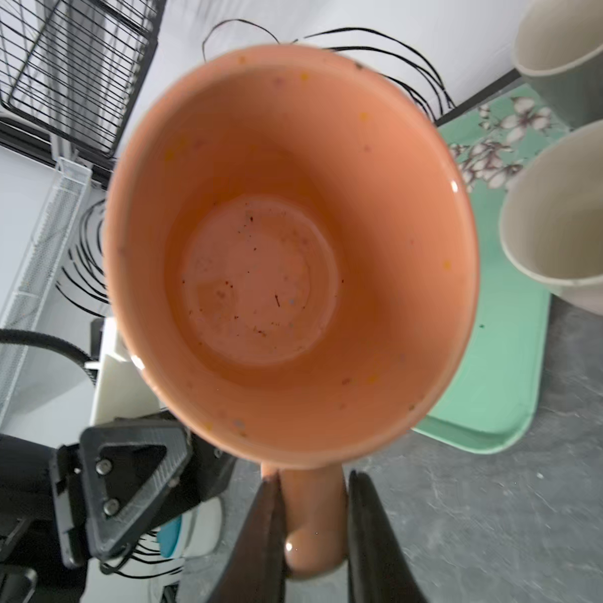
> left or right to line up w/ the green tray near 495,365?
Right
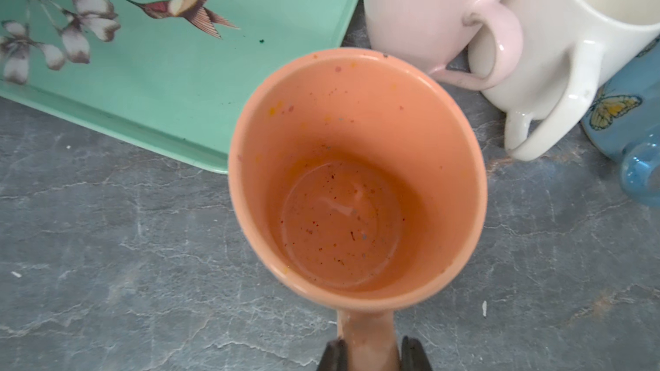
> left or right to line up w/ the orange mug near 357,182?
Left
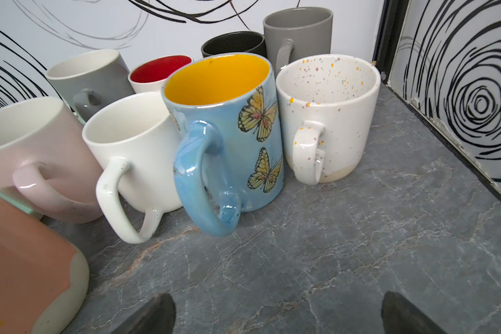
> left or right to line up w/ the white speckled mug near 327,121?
Right
